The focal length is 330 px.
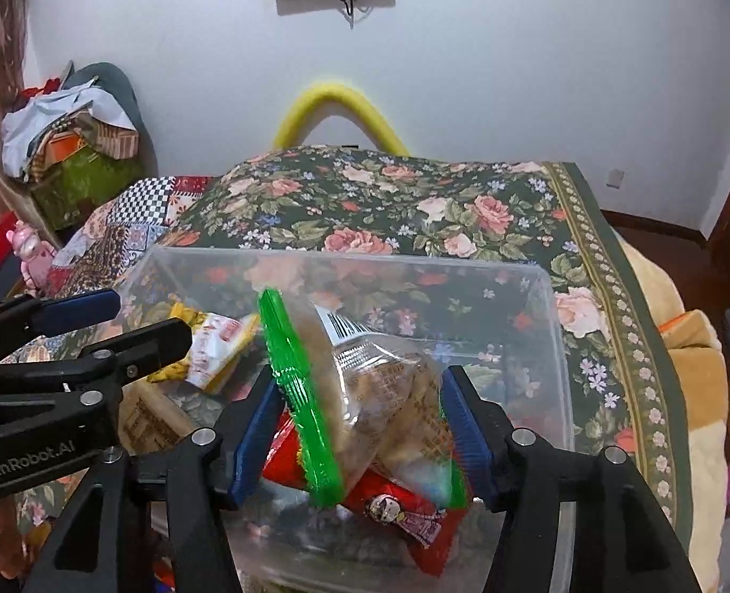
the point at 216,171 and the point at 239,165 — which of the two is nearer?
the point at 239,165

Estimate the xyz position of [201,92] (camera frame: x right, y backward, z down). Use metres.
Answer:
(-0.655, -1.013, -0.818)

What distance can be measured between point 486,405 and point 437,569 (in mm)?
89

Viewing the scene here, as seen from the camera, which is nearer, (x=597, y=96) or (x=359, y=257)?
(x=359, y=257)

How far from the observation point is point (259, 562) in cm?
12.9

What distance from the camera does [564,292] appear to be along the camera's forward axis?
0.806 feet

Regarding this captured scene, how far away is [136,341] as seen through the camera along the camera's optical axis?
0.099 meters

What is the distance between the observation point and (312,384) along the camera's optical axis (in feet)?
0.349

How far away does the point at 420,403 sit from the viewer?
12.7 centimetres

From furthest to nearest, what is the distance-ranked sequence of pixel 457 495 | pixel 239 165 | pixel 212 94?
pixel 212 94
pixel 239 165
pixel 457 495

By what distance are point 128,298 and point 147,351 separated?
100 millimetres

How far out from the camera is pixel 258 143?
3.923 feet

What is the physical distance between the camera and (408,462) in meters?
0.124

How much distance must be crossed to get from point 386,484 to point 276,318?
0.289 ft

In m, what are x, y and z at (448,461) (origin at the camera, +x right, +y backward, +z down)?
(0.036, -0.125, 0.070)

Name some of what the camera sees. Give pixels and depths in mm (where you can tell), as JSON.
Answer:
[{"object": "yellow curved tube", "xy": [333, 93], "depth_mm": 1012}, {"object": "red packet", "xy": [403, 510], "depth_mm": 120}, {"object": "clear green-edged snack bag", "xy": [371, 383]}]

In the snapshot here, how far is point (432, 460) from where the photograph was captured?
0.124 metres

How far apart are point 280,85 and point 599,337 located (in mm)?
1243
